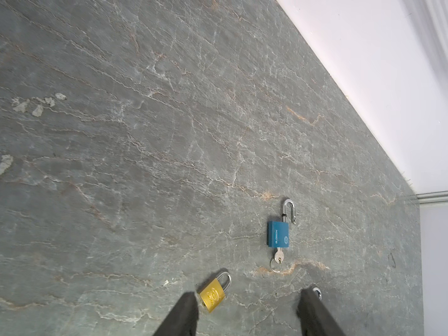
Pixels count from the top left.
Operator: Determine if the shut gold padlock seen at (x=213, y=296) is positioned left of the end effector. True or false?
Robot: True.
Operator: From the fingertips, how far forward (along the gripper axis) is the shut gold padlock seen at (x=213, y=296) in inches?
Robot: 3.8 inches.
